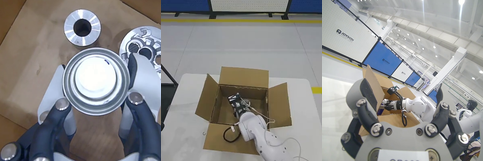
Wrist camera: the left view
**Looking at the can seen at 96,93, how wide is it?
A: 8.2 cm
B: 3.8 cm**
B

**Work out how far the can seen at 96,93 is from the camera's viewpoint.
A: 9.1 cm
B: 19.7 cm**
A

